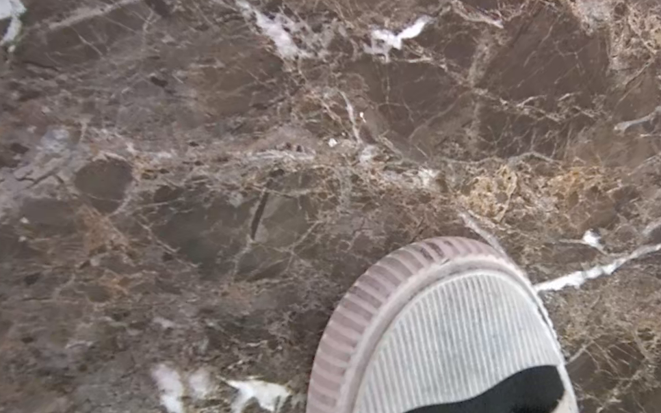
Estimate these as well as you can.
What's the z-distance of the spot at pixel [509, 29] from the camera? (in m) Return JSON.
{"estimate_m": 0.207}
i need the depth for the spot at pixel [438, 291]
(in m) Return JSON.
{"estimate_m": 0.138}
Which one's nearer, the spot at pixel [347, 260] or the spot at pixel [410, 335]? Return JSON.
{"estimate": "spot at pixel [410, 335]"}
Okay, how far behind the spot at pixel [477, 333] does the spot at pixel [304, 378] sit? (in m) Return JSON.
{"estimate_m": 0.029}
Say the depth of the spot at pixel [35, 379]. (in m) Return JSON.
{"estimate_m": 0.157}
